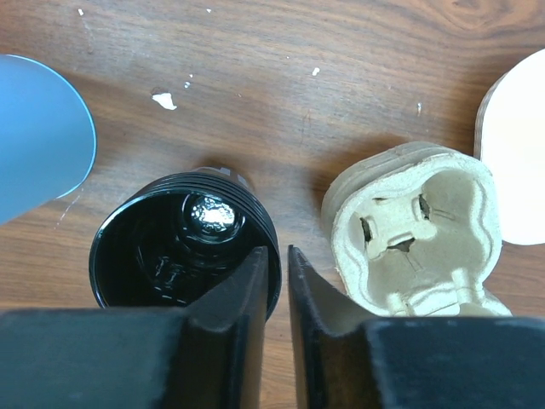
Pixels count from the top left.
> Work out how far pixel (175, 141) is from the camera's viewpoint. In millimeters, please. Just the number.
257
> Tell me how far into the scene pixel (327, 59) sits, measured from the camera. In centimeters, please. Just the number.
24.5
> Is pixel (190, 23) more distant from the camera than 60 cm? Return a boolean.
False
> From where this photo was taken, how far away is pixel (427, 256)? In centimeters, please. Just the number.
24.5
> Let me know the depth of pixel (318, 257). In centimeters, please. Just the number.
29.6
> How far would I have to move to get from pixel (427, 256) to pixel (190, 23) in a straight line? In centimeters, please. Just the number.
23.8
